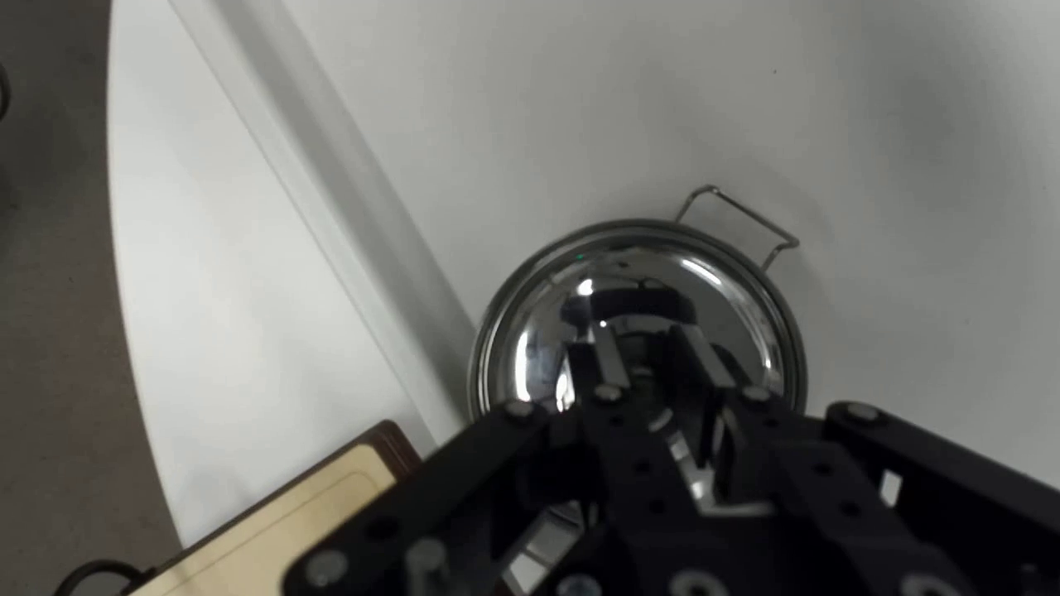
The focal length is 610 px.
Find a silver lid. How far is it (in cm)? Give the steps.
Position in the image: (690, 282)
Edges: (484, 320), (790, 313)
Apparent size = sqrt((790 - 484)^2 + (320 - 313)^2) = 306 px
Physical size ≈ 9.3 cm
Depth = focal length * physical size / apparent size = 610 * 9.3 / 306 = 18.5 cm
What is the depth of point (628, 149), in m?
0.214
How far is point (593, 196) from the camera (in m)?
0.217
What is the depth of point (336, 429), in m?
0.238
